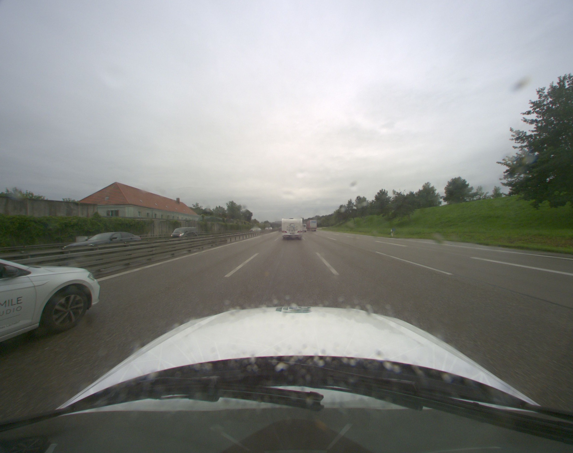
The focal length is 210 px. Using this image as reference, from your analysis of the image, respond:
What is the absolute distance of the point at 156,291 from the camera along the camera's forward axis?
17.0 ft

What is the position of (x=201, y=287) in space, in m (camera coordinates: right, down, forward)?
(-2.28, 1.56, 5.48)

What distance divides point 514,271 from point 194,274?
10.3 meters

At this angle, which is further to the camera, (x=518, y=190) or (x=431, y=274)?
(x=518, y=190)

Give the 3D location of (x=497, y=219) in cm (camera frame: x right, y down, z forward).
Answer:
(2573, -68, 2670)

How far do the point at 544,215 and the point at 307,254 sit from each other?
28220mm

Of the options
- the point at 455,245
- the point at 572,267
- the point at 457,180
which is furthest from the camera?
the point at 457,180

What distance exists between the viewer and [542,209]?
79.3 ft

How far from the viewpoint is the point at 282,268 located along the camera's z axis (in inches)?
310

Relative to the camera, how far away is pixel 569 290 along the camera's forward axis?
4885mm

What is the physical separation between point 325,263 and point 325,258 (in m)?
1.29

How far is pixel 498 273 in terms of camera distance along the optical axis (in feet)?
21.7

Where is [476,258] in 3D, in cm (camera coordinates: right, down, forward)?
(855, 148, 983)

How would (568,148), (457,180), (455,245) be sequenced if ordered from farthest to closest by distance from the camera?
(457,180), (568,148), (455,245)

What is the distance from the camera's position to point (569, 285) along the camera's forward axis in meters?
5.25

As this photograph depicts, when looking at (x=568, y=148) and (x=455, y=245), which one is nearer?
(x=455, y=245)

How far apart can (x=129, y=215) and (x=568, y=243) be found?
2206 inches

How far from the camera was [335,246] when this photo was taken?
16138mm

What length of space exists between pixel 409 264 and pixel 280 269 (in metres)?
4.92

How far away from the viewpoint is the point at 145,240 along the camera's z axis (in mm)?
14385

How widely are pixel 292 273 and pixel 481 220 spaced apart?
3379 centimetres

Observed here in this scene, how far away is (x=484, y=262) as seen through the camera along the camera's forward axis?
28.8 ft

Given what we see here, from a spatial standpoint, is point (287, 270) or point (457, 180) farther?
point (457, 180)
